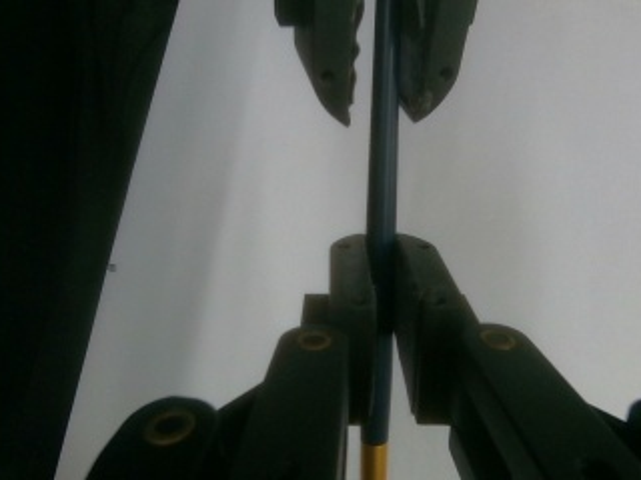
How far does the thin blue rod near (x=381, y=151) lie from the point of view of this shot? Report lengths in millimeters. 97 mm.
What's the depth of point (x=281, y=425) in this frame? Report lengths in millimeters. 51 mm.
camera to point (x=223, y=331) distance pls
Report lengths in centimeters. 18.9 cm.
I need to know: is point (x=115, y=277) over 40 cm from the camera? No.
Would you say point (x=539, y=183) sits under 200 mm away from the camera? No.
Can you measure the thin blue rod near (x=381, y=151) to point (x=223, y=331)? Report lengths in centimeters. 12.3 cm.
